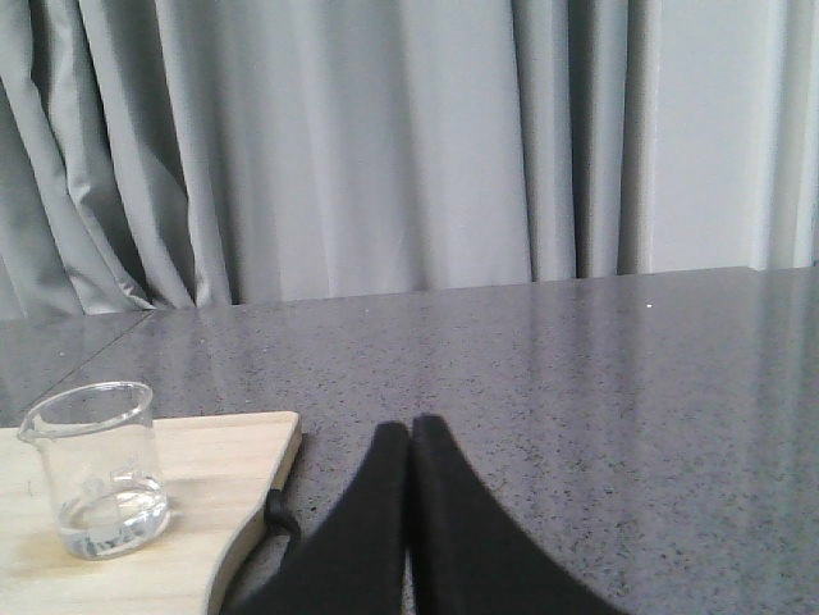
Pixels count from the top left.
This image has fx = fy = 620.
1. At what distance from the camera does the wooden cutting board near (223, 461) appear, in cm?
33.7
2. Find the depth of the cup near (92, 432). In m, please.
0.277
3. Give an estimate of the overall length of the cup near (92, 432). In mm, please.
76
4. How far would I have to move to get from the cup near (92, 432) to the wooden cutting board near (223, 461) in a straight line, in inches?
3.0
